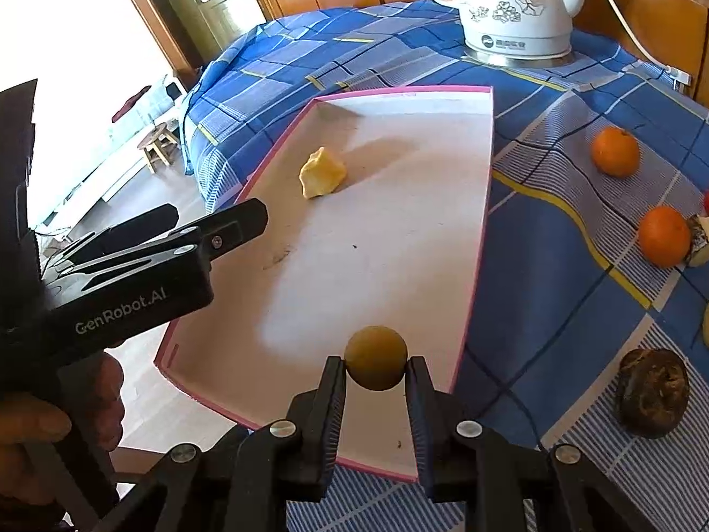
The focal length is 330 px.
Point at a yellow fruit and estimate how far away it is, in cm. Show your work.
Pixel: (323, 173)
Edge pixels: (302, 192), (337, 158)
Size in pixels = √((337 − 302)² + (192 − 158)²) = 49 px
Actual size ≈ 3.7 cm
Distance from the camera = focal length × actual size ÷ size in pixels = 330 × 3.7 ÷ 49 = 24.9 cm
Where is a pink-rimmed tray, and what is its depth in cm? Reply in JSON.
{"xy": [386, 250], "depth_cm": 20.9}
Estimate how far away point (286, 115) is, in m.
0.313
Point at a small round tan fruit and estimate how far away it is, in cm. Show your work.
Pixel: (377, 352)
Edge pixels: (368, 388), (382, 325)
Size in pixels = √((382 − 368)² + (388 − 325)²) = 65 px
Actual size ≈ 2.2 cm
Distance from the camera = focal length × actual size ÷ size in pixels = 330 × 2.2 ÷ 65 = 11.2 cm
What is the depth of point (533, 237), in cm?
17.7
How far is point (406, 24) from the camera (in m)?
0.480
